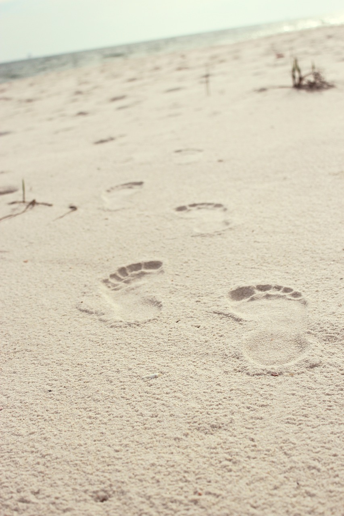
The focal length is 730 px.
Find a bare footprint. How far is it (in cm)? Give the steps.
Location: (272, 323)
Edges: (252, 286), (292, 361)
Size in the image = sqrt((292 - 252)^2 + (361 - 286)^2) = 85 px
True size ≈ 11.0 cm
Distance = focal length * true size / size in the image = 730 * 11.0 / 85 = 94.5 cm
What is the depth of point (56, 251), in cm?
114.3
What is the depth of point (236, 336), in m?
0.928
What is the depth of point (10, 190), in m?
1.390
